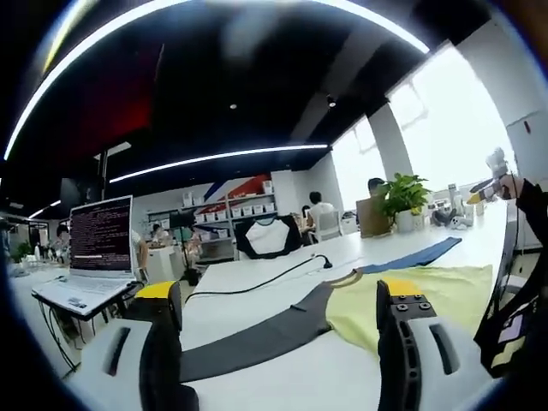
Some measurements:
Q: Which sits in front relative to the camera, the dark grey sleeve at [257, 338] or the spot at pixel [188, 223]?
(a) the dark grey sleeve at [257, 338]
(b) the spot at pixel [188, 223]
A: (a)
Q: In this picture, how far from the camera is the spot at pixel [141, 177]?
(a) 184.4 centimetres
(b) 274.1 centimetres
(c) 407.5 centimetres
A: (c)
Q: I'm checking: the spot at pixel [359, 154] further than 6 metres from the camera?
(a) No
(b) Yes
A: (a)
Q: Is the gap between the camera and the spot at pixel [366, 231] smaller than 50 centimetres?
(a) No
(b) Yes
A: (a)
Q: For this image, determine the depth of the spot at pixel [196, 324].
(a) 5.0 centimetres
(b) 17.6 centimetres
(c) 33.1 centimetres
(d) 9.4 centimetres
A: (c)
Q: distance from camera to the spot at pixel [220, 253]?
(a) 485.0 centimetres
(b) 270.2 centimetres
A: (a)
